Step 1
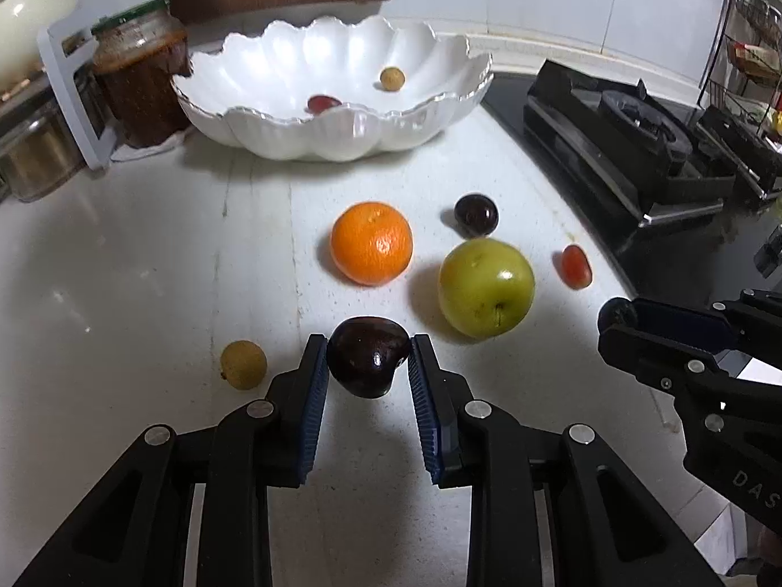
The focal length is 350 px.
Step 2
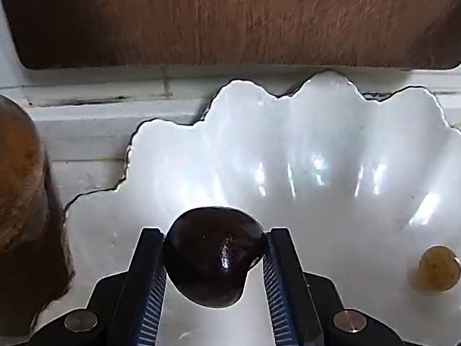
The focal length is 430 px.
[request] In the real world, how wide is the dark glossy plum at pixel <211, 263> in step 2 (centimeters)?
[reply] 2.4cm
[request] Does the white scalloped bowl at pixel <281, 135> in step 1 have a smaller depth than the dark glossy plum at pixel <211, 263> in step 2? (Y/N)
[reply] N
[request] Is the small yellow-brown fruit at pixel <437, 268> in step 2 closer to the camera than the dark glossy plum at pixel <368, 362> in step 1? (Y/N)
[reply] N
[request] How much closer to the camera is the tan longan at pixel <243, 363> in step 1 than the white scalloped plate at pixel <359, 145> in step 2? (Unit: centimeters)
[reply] 12.9cm
